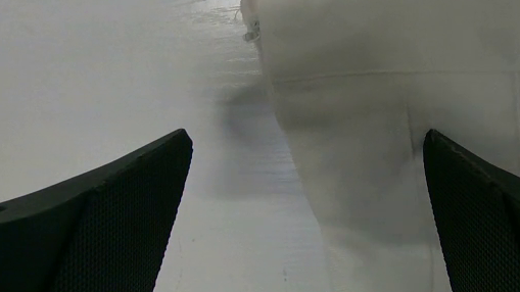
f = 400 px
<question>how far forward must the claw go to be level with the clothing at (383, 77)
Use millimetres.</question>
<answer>16 millimetres.</answer>
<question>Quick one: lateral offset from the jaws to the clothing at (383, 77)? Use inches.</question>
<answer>Right by 1.1 inches.</answer>
